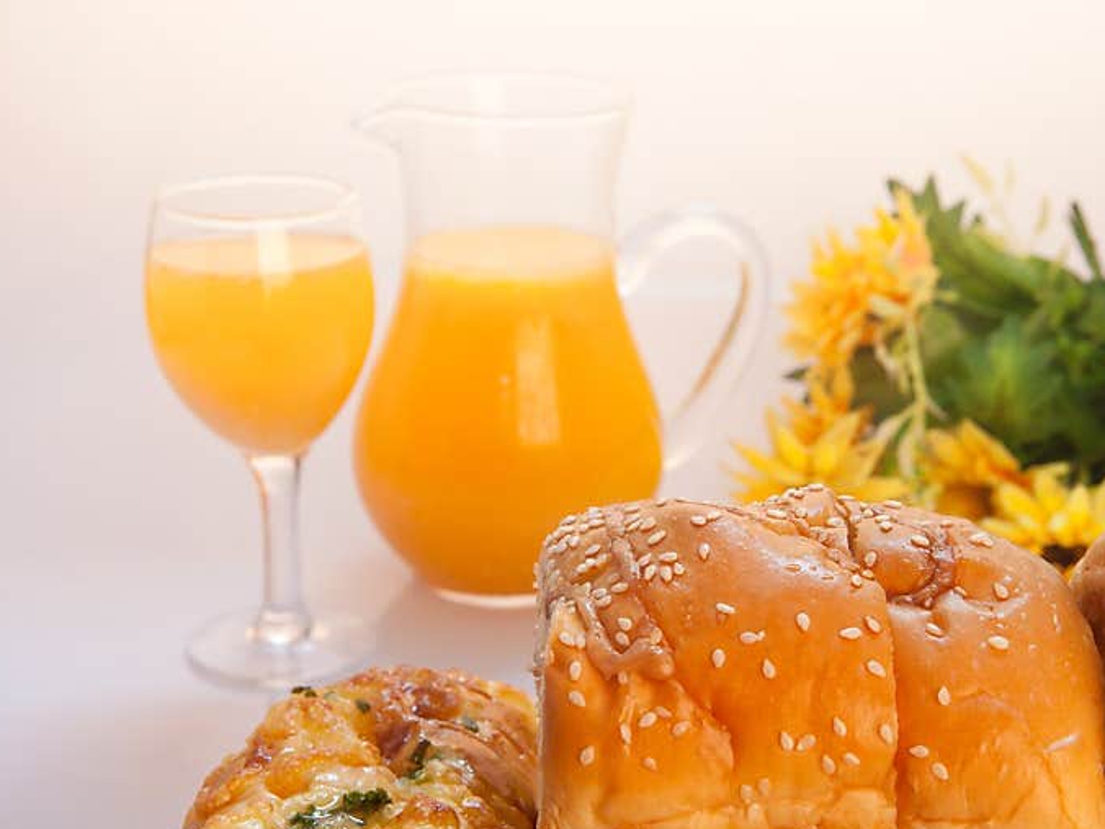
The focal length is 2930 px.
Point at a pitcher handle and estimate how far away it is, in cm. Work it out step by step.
Position in the image: (731, 334)
Opposite edges: (688, 458), (698, 206)
Span in pixels = √((698 − 688)² + (458 − 206)²) = 252 px
Physical span ≈ 9.2 cm
Distance = focal length × physical span / span in pixels = 2930 × 9.2 / 252 = 107.0 cm
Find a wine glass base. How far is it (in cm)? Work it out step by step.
Position in the image: (278, 661)
Opposite edges: (187, 656), (375, 646)
Span in pixels = √((375 − 187)² + (656 − 646)²) = 188 px
Physical span ≈ 6.3 cm
Distance = focal length × physical span / span in pixels = 2930 × 6.3 / 188 = 98.2 cm
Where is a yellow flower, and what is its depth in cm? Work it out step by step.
Position in the image: (862, 286)
Opposite edges: (798, 354), (922, 221)
Span in pixels = √((922 − 798)² + (354 − 221)²) = 182 px
Physical span ≈ 6.5 cm
Distance = focal length × physical span / span in pixels = 2930 × 6.5 / 182 = 104.6 cm
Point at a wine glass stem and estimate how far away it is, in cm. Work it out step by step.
Position in the image: (280, 550)
Opposite edges: (277, 455), (283, 646)
Span in pixels = √((283 − 277)² + (646 − 455)²) = 191 px
Physical span ≈ 6.5 cm
Distance = focal length × physical span / span in pixels = 2930 × 6.5 / 191 = 99.7 cm
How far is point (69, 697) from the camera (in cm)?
95.8
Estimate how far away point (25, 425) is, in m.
1.193
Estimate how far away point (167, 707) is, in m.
0.953
